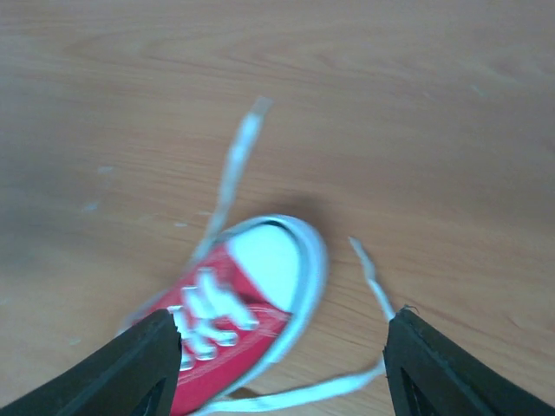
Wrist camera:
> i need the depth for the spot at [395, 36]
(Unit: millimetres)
approx. 302 mm
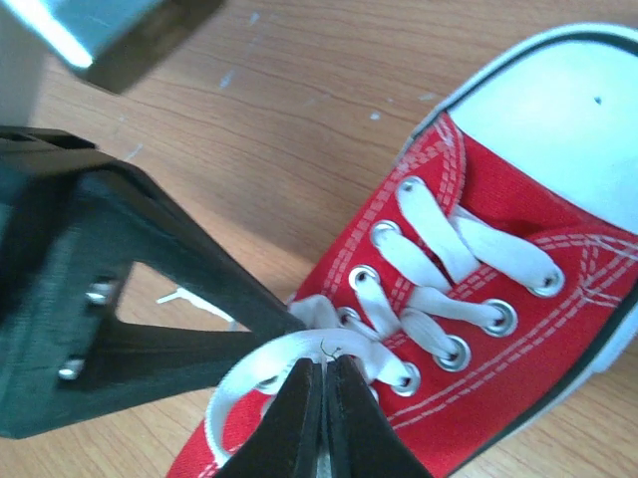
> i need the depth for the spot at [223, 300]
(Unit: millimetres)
approx. 107 mm
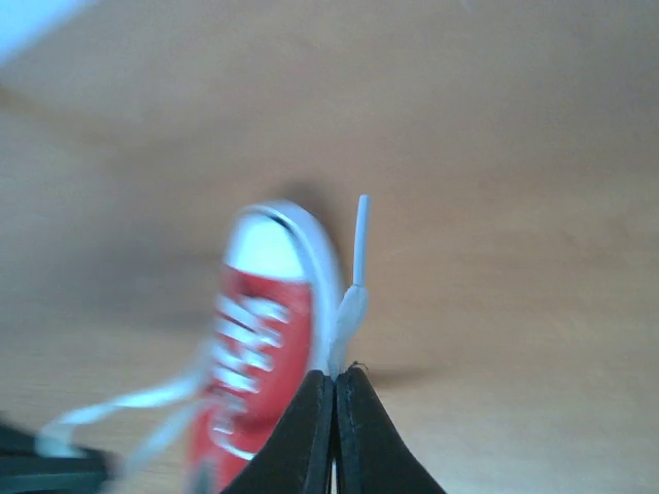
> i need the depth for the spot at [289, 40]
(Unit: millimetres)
approx. 343 mm
